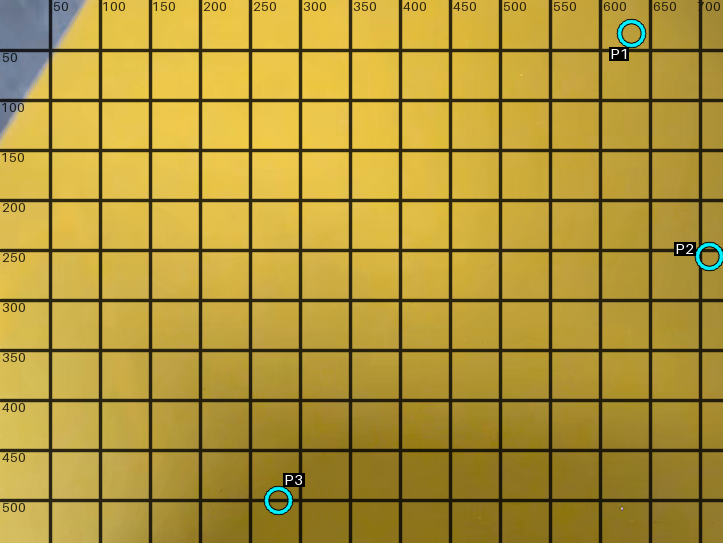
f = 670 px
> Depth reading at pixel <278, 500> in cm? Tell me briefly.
About 9.6 cm from the camera.
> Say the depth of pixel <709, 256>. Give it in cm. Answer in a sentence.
Its depth is about 9.3 cm.
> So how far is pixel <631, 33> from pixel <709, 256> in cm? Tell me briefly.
roughly 3.1 cm
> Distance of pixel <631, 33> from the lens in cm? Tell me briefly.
Roughly 9.5 cm.
